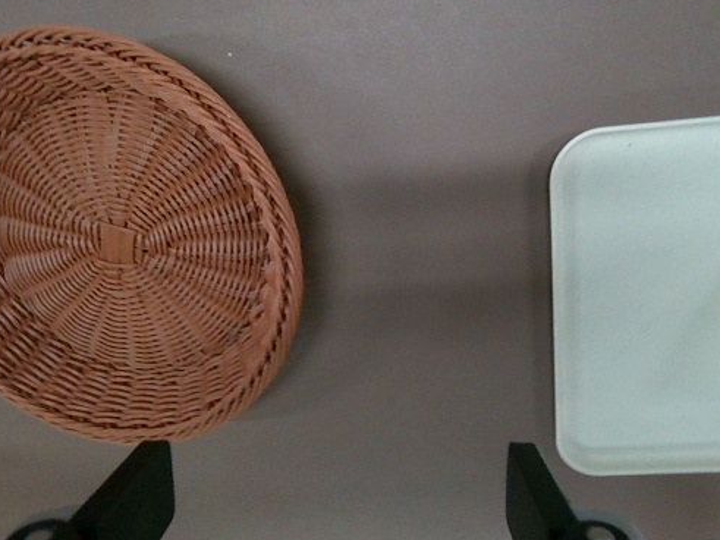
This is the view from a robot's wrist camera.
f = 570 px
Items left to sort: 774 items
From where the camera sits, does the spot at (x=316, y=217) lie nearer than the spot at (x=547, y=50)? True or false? false
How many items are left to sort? There are 774 items left to sort.
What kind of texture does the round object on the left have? It has a woven wicker texture with strands radiating from the centre.
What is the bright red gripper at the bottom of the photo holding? The gripper is black, and it's holding nothing.
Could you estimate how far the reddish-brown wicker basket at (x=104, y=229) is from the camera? That's 42.9cm.
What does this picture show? A round brown woven basket and a pale rectangular tray sit on a grey surface, with two black gripper fingers at the bottom edge.
